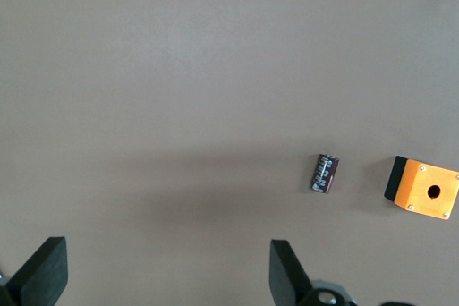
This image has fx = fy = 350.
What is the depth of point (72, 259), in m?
0.61
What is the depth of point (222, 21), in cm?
56.9
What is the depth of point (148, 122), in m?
0.59
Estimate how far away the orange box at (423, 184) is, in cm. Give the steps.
Physical size ≈ 7.7 cm
Edge pixels: (416, 212), (429, 165)
Size in the image = √((429 − 416)² + (212 − 165)²) = 49 px
Depth = focal length × physical size ÷ size in the image = 350 × 7.7 ÷ 49 = 55.0 cm
